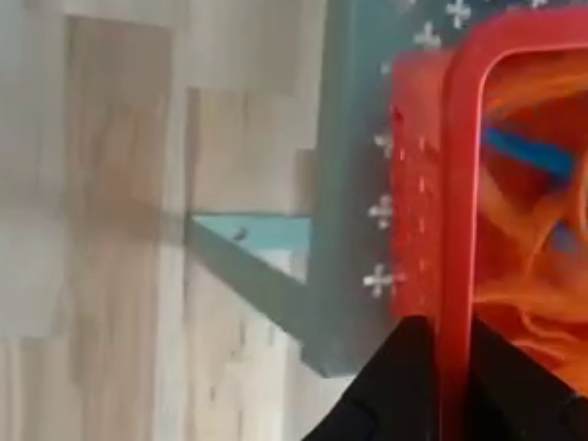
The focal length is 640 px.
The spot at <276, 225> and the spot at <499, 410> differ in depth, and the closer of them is the spot at <499, 410>.
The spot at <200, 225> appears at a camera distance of 26.4cm.
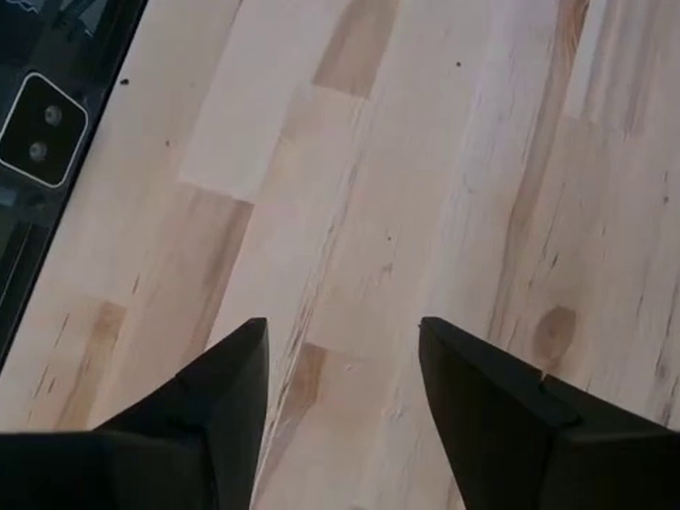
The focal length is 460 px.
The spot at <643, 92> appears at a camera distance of 23.9cm.
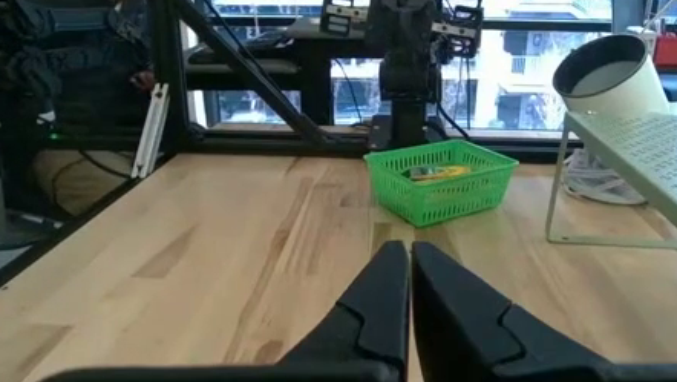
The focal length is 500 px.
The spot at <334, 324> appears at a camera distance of 6.8cm.
